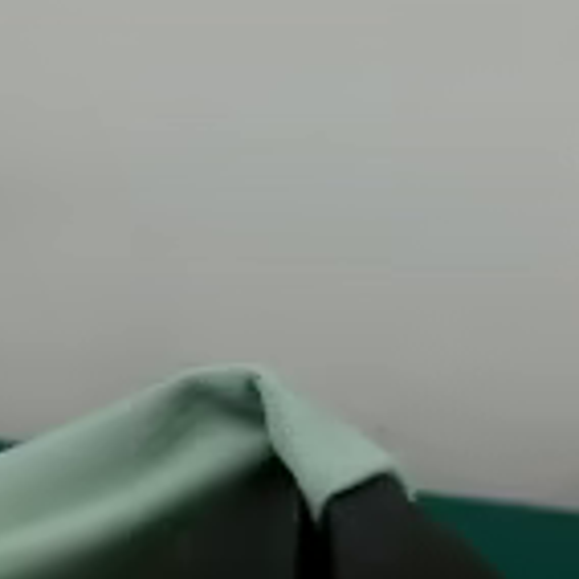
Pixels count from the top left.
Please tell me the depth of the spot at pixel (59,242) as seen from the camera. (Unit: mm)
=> That's 604 millimetres.
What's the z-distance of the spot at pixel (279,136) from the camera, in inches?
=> Looks like 22.6 inches.
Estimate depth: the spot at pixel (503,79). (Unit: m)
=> Approximately 0.554 metres.
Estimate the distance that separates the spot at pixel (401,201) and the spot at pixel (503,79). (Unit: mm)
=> roughly 93 millimetres
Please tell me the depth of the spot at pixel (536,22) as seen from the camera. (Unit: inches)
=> The depth is 21.4 inches.
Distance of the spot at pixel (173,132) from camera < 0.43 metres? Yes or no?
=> No.
